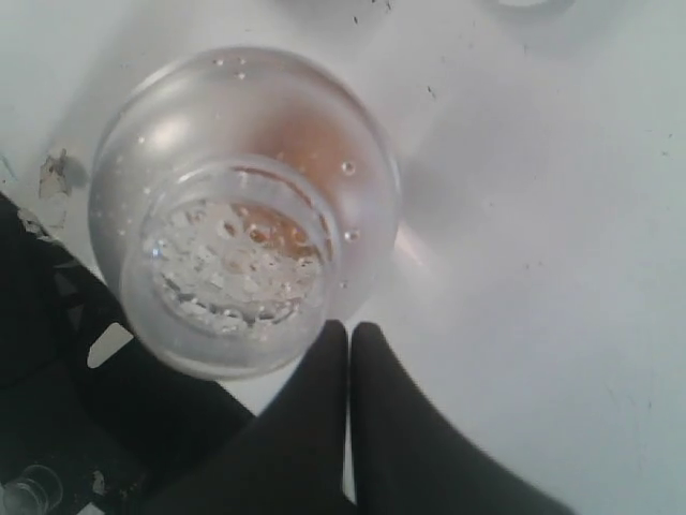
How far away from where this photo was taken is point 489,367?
1.007ft

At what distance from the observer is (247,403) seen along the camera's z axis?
1.110 ft

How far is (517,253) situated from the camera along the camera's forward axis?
29.6 cm

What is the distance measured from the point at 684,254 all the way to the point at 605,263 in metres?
0.039

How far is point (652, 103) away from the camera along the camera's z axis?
0.900 feet

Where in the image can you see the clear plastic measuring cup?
(247, 204)

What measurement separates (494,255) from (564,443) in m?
0.115

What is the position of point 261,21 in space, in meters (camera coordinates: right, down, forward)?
(-0.046, -0.123, 0.307)

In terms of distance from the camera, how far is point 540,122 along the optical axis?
0.936 ft

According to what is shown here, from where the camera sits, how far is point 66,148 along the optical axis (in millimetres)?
341

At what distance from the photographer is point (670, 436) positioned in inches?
11.52

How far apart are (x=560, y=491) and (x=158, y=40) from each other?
1.167 ft

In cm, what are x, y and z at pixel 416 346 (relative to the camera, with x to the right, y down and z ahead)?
(4.4, 6.6, 31.3)

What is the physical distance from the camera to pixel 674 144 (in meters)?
0.275

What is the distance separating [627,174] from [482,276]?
92 mm
